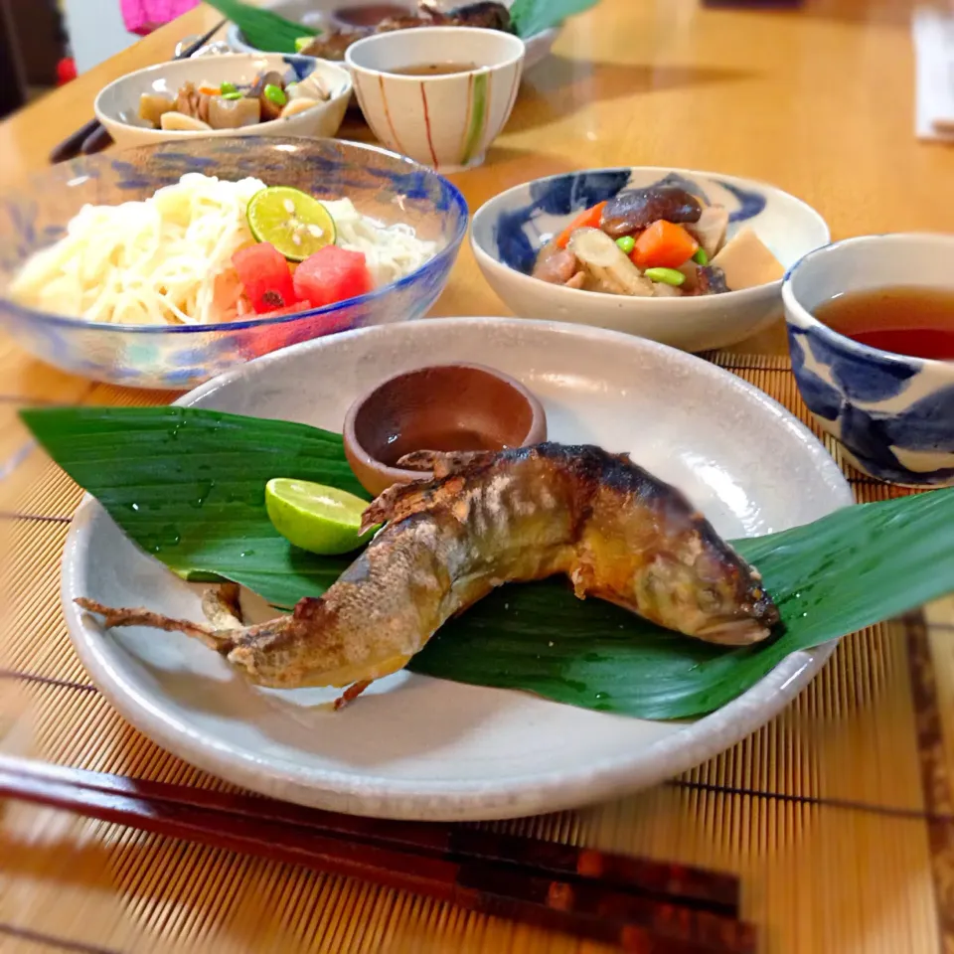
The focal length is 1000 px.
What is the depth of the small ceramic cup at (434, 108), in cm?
53.5
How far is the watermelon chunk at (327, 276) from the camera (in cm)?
39.5
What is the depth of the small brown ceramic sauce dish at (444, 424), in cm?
33.5
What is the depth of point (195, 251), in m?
0.424
